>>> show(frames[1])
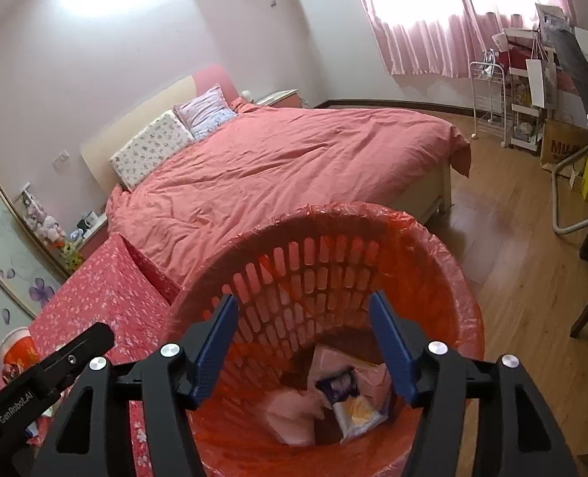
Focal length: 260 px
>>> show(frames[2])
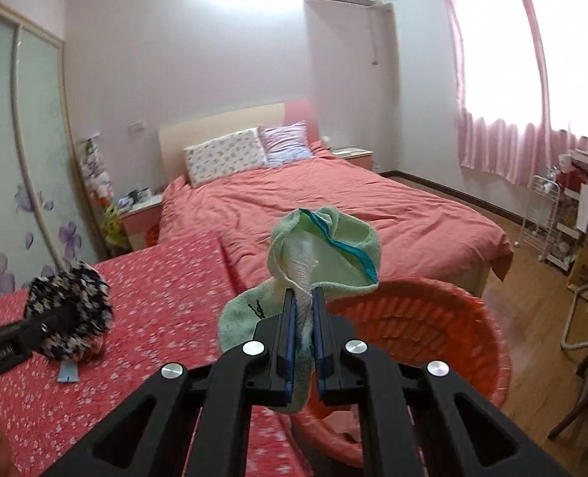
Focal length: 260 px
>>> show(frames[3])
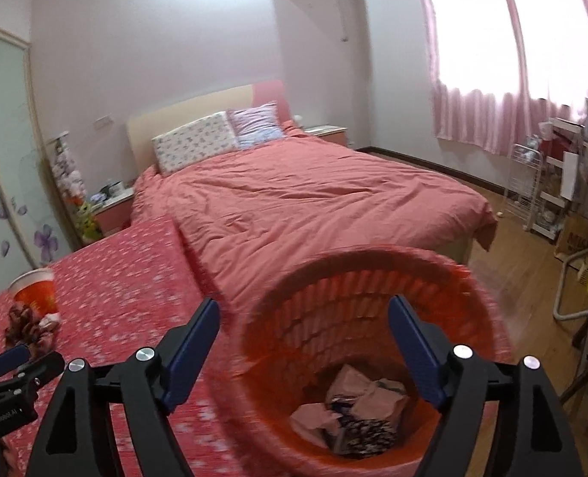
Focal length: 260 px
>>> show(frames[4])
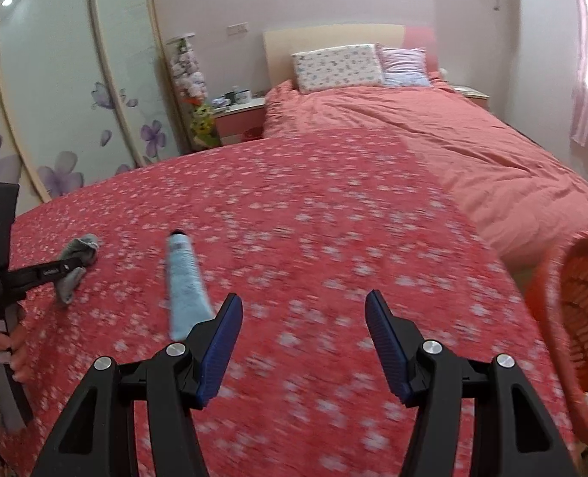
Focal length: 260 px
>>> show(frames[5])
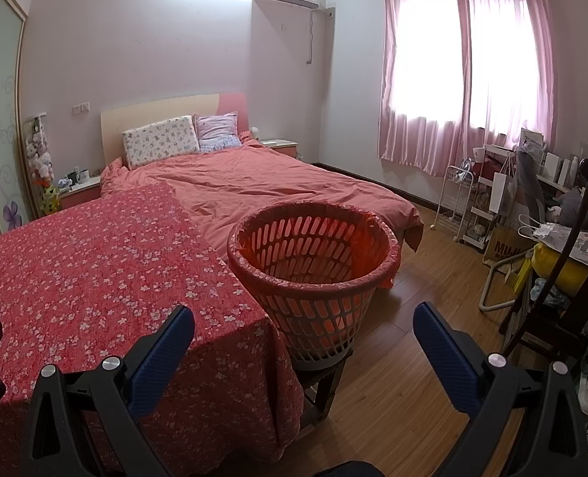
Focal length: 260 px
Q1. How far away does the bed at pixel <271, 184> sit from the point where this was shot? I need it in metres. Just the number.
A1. 1.41

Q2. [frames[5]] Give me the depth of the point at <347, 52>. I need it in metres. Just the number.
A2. 2.50

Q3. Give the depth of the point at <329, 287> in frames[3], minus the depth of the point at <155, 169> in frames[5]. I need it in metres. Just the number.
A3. -1.39

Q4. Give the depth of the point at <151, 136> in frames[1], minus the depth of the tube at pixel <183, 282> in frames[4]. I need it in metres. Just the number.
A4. 1.56

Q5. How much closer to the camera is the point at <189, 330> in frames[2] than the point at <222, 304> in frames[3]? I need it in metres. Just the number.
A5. 0.25

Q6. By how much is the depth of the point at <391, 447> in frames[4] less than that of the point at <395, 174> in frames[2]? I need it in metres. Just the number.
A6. 2.96

